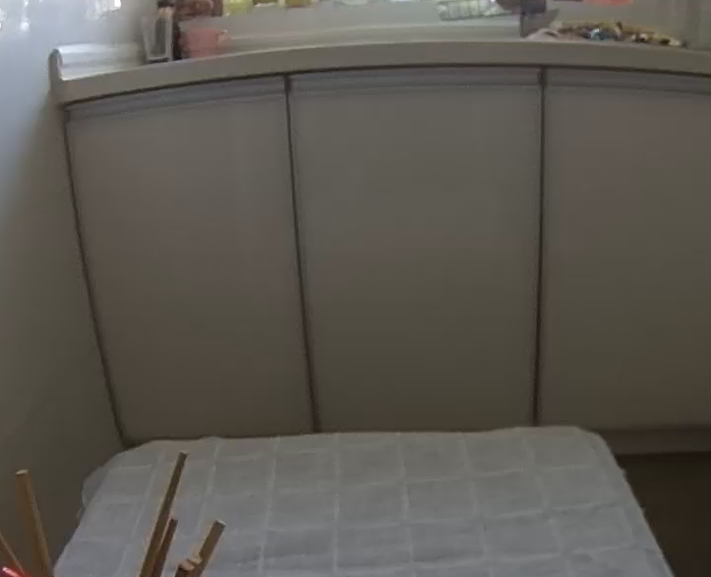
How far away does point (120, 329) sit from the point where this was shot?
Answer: ~127.2 cm
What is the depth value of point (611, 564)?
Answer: ~59.8 cm
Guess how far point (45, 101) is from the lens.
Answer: ~110.4 cm
